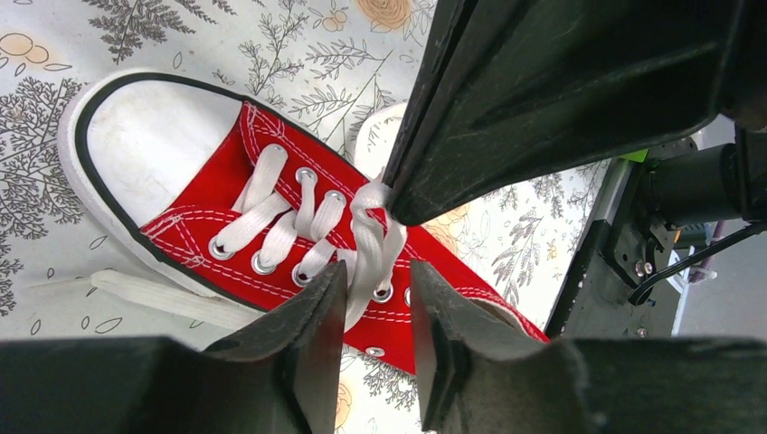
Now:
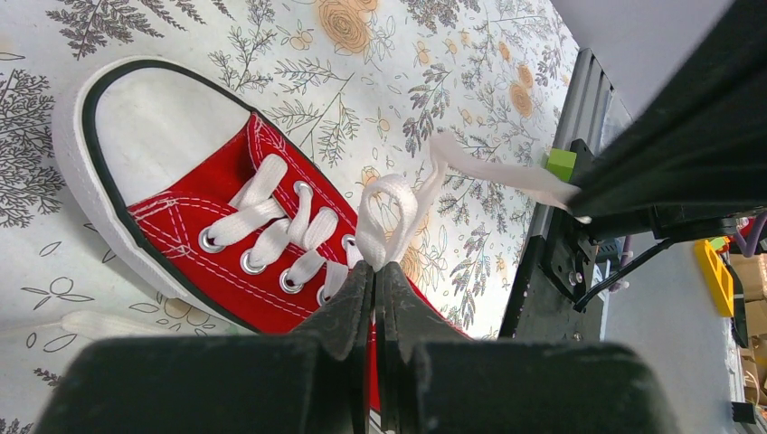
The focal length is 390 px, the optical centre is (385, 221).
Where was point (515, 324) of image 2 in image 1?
[565, 316]
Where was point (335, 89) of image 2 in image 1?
[370, 71]
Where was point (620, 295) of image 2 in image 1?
[705, 286]
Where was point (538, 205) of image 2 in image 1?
[605, 186]
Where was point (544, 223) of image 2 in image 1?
[611, 206]
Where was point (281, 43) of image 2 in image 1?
[313, 26]
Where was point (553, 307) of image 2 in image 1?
[614, 299]
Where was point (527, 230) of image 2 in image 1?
[589, 213]
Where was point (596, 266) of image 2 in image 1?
[674, 253]
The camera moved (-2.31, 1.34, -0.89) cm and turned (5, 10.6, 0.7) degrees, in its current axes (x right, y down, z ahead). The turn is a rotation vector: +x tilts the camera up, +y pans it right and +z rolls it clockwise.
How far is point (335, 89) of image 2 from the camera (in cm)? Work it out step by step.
Match in image 1: (370, 71)
Lens distortion: small
With the camera's turn undone = (370, 71) rotated by (-5, -10.6, -0.7) degrees = (296, 106)
Shift in x = 296 - 335 = -39 px
Pixels from centre = 296 - 385 = -89 px
Depth = (focal length * move right - pixels from centre * move ahead) / shift = (390 * (-2.31) - (-89) * (-0.89)) / (-39) = (-900.9 - 79.21) / (-39) = -980.11 / (-39) = 25.1 cm
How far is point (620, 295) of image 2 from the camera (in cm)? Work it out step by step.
Match in image 1: (705, 286)
Lens distortion: small
With the camera's turn undone = (705, 286) rotated by (-5, -10.6, -0.7) degrees = (604, 309)
Shift in x = 604 - 620 = -16 px
Pixels from centre = 604 - 385 = 219 px
Depth = (focal length * move right - pixels from centre * move ahead) / shift = (390 * (-2.31) - 219 * (-0.89)) / (-16) = (-900.9 - (-194.91)) / (-16) = -705.99 / (-16) = 44.1 cm
